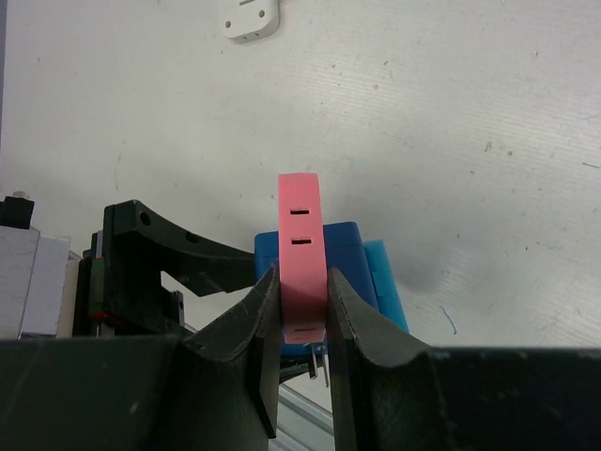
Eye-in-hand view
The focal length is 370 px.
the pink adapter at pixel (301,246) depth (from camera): 13.1cm
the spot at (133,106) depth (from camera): 41.3cm
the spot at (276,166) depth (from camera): 34.1cm
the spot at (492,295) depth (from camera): 27.4cm
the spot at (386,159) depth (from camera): 29.6cm
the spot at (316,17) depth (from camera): 30.5cm
